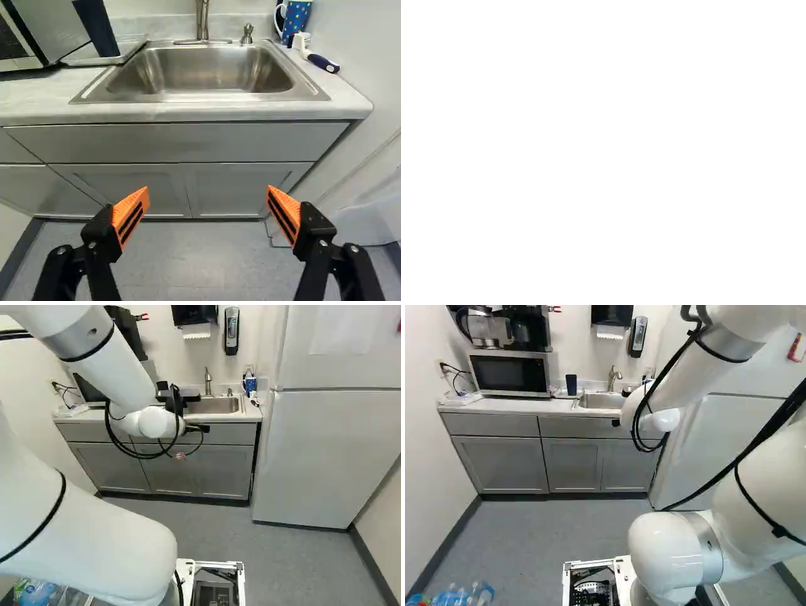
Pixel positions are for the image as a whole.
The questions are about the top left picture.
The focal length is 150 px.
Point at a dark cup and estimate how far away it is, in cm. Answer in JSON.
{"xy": [97, 28], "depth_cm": 41.3}
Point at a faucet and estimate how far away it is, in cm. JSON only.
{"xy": [202, 21], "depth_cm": 54.6}
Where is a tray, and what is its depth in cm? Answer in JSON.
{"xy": [94, 61], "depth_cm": 45.2}
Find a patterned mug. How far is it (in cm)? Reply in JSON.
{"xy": [295, 20], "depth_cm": 51.7}
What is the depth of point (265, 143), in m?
0.386
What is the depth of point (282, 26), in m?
0.583
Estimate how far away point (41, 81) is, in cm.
41.4
